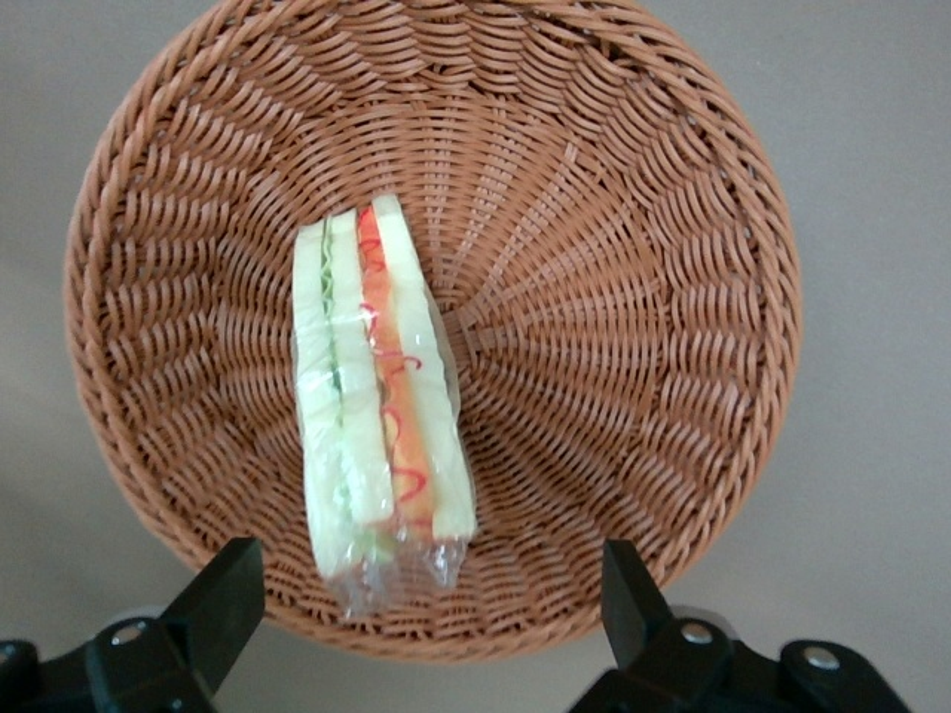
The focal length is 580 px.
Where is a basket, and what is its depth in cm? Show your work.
Pixel: (580, 174)
Endpoints: (67, 331), (800, 331)
Size in the image = 800 − 67 = 733 px
True size ≈ 29.3 cm
Depth = focal length × true size ÷ size in the image = 580 × 29.3 ÷ 733 = 23.2 cm
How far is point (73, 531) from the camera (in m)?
0.32
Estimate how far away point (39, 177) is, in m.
0.27
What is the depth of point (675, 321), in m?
0.27
